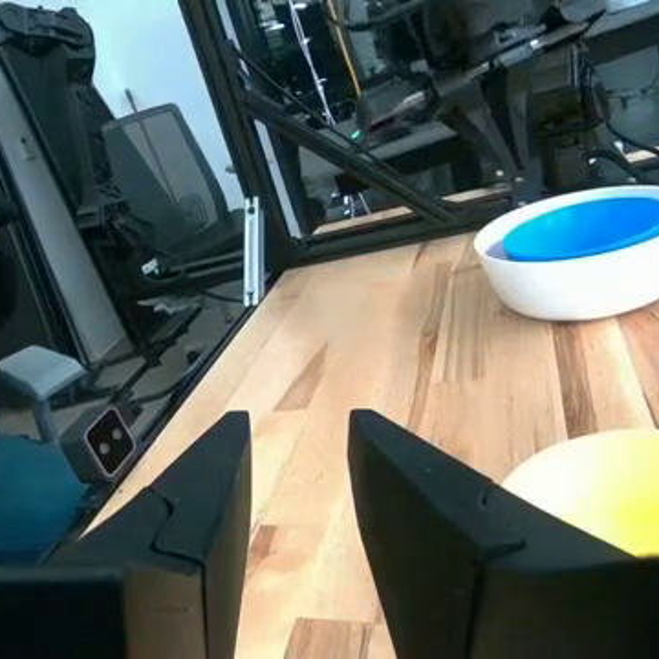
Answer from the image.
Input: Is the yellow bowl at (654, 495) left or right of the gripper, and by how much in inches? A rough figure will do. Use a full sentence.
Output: With respect to the gripper tips, the lateral displacement of the yellow bowl at (654, 495) is 7 inches right.
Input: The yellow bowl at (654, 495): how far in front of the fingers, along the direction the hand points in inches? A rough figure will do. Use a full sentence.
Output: For the fingertips to be even with the yellow bowl at (654, 495), the arm must advance 5 inches.
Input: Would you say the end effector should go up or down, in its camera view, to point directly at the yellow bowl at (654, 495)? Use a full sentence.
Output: Judging by the wrist camera, the tool tip reaches alignment with the yellow bowl at (654, 495) by moving down.
